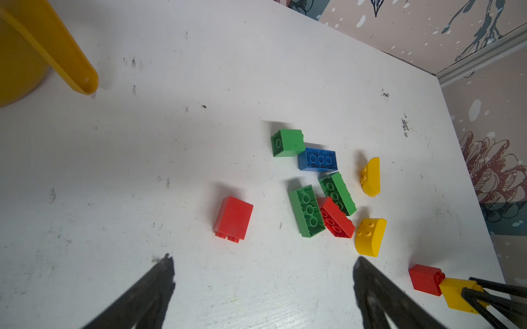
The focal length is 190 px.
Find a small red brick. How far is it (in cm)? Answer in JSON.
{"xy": [424, 279], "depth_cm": 32.7}
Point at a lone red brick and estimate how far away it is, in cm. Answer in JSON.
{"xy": [233, 217], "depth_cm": 20.9}
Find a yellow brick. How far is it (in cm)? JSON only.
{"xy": [458, 294], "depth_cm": 28.6}
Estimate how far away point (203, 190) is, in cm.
23.3
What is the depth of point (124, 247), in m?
0.188
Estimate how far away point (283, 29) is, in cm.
37.5
